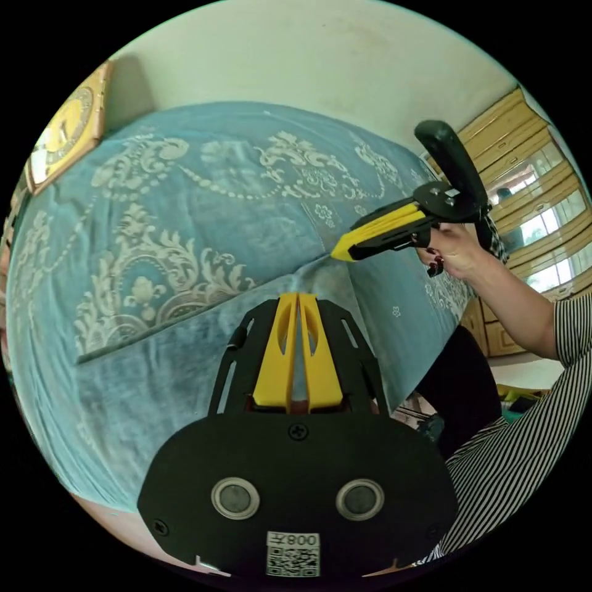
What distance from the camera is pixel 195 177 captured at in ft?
0.96

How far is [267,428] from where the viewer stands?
48 mm

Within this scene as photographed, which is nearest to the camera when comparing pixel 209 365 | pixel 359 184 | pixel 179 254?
pixel 209 365

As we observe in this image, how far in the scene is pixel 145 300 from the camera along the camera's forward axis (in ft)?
0.73

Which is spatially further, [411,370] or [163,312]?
[411,370]

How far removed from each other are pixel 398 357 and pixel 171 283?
50.0cm

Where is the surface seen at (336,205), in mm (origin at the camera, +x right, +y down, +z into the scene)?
(101, -252, 412)

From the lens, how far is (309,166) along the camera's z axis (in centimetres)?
41.9

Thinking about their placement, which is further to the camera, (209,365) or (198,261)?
(198,261)

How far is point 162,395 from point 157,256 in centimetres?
22.7

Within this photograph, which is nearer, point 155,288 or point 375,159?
point 155,288

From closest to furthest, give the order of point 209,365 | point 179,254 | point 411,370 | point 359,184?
point 209,365
point 179,254
point 411,370
point 359,184

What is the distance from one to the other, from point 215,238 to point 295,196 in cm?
21.5

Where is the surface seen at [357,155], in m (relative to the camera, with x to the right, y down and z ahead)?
(0.251, -0.608, 0.549)

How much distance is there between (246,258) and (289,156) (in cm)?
36.4

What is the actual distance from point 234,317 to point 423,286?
1.801ft

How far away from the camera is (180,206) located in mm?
271

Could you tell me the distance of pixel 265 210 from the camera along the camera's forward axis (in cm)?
33.5

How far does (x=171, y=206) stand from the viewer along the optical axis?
0.867 feet

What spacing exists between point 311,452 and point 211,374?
20.3cm

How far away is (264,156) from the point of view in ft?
1.22

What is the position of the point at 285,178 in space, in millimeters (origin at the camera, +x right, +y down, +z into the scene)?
(-31, -311, 376)

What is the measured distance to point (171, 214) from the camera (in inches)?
10.34
